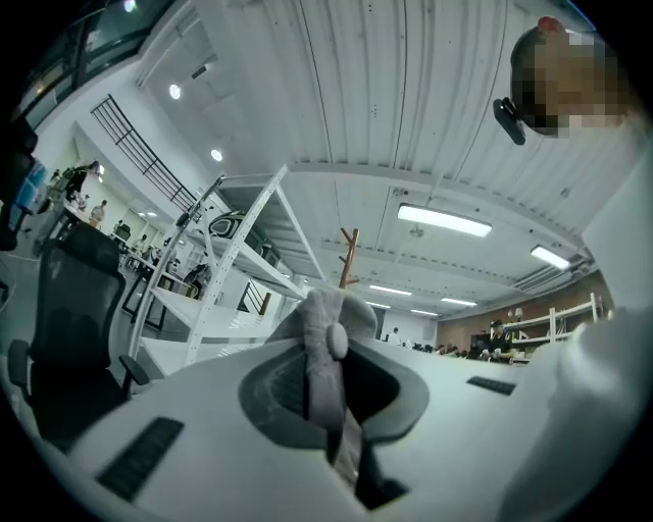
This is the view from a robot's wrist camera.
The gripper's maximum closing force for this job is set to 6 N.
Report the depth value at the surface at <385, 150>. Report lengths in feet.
Roughly 4.3 ft.

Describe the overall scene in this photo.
This is a wide fisheye view of a large indoor workspace with bright ceiling lights. A pale table with a grey object on it fills the foreground, with shelving and a chair nearby. People can be seen in the background, and a person's head with the face blurred out is at the upper right.

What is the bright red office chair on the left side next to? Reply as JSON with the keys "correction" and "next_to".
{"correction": "The office chair on the left is black, not red.", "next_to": "a white shelving unit"}

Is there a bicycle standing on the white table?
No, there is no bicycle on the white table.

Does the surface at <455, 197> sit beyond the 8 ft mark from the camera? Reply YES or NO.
NO

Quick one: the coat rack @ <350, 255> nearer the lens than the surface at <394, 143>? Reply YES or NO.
YES

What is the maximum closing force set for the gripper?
The maximum closing force is set to 6 N.

